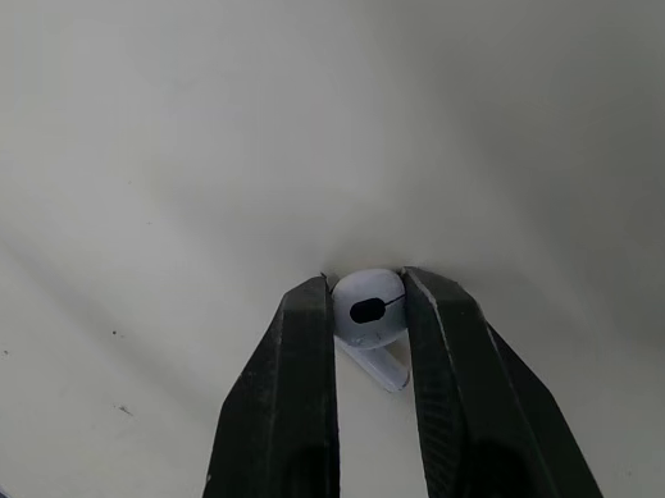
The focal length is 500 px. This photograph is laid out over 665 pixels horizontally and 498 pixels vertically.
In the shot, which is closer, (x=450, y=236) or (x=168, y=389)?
(x=450, y=236)

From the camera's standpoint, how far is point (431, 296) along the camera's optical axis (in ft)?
0.272

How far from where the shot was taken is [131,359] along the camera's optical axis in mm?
127

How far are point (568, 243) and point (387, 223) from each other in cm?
3.5

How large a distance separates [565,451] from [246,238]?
0.224 feet

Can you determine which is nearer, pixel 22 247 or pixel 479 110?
pixel 479 110

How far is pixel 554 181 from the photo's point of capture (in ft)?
0.300

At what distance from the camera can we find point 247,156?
9.6cm

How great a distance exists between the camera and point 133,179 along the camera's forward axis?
4.06 inches

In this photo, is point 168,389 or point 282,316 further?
point 168,389

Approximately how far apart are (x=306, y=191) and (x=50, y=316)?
0.077 meters

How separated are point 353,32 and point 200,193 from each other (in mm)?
43

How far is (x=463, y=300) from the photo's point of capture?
8.0 cm

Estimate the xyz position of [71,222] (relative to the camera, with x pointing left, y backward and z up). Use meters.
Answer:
(0.059, -0.111, 0.006)

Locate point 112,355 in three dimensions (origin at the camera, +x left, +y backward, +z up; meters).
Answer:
(0.056, -0.128, -0.027)

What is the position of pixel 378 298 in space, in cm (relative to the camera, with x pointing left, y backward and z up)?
(-0.9, -9.6, -0.9)

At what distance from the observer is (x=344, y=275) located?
0.340ft

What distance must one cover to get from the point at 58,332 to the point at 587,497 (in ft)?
0.398

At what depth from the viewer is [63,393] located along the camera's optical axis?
0.136 meters

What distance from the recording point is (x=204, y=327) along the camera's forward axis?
118 millimetres

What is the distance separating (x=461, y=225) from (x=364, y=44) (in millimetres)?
38
